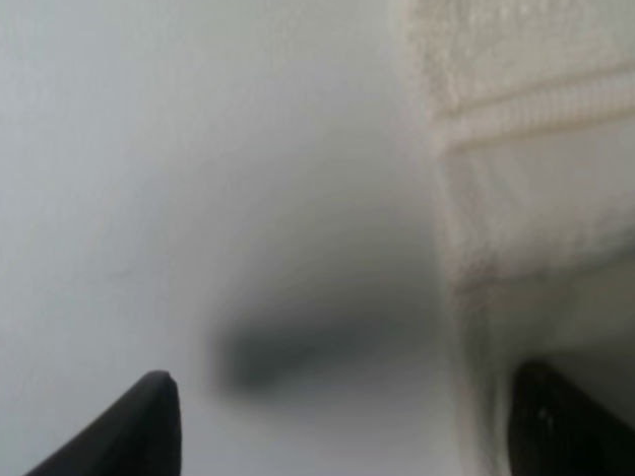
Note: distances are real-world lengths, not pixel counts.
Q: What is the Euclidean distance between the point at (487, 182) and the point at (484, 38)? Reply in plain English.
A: That's roughly 2.3 cm.
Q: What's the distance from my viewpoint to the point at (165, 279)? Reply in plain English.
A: It's 11.0 cm away.
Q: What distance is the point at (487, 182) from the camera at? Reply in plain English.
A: Its depth is about 10.2 cm.
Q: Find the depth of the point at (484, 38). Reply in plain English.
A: Somewhere near 9.2 cm.
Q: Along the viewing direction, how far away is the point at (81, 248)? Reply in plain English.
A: The depth is 10.9 cm.
